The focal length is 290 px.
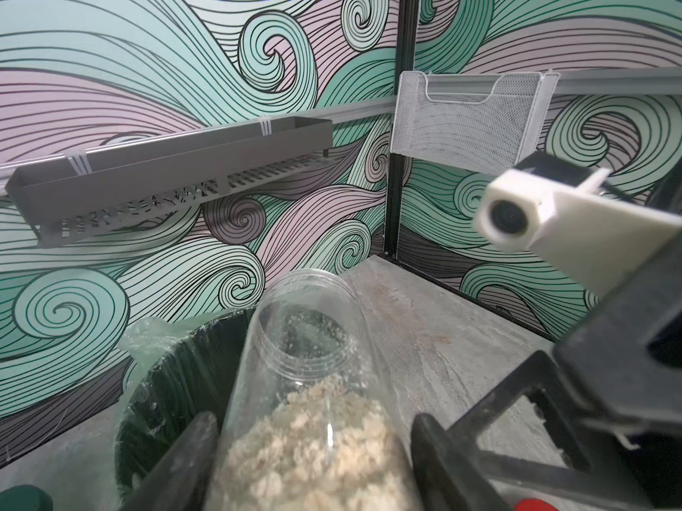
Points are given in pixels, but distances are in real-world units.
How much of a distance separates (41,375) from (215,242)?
0.341 metres

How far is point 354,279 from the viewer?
76.5 cm

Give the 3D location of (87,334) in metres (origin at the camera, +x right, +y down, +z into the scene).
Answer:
(-0.432, 0.126, 0.442)

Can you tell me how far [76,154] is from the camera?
33.2 centimetres

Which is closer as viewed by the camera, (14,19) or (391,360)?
(14,19)

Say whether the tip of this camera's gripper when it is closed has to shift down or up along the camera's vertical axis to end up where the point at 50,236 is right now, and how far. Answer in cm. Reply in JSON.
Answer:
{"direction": "up", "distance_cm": 7.1}

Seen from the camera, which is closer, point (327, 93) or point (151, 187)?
point (151, 187)

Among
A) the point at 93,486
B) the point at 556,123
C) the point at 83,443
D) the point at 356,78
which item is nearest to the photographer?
the point at 93,486

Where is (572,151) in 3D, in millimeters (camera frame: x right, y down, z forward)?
(396, -168, 547)

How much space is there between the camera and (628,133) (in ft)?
1.627

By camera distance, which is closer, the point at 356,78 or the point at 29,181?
the point at 29,181

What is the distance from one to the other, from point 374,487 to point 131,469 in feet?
0.723

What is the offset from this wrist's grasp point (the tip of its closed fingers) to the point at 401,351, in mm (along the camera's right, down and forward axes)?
(124, 122, 474)

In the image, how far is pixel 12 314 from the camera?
0.366 meters

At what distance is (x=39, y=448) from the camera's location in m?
0.409

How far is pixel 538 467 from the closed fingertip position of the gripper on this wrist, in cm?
11.2

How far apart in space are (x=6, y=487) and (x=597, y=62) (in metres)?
1.070

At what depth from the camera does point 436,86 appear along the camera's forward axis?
1.915 ft

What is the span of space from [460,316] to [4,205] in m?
0.786

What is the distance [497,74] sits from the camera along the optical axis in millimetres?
539

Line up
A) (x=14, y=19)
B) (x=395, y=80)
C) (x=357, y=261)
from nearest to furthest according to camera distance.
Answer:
(x=14, y=19) → (x=395, y=80) → (x=357, y=261)

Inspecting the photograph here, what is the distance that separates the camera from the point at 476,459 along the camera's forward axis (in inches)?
5.41

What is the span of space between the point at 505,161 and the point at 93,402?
85.4cm

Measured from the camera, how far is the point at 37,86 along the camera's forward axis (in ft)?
1.037

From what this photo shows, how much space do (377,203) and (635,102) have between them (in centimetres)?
48.6

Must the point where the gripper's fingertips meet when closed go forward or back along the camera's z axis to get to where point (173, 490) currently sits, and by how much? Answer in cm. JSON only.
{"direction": "back", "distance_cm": 3.3}

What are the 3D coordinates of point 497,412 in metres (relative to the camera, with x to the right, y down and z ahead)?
(0.076, 0.073, 0.149)
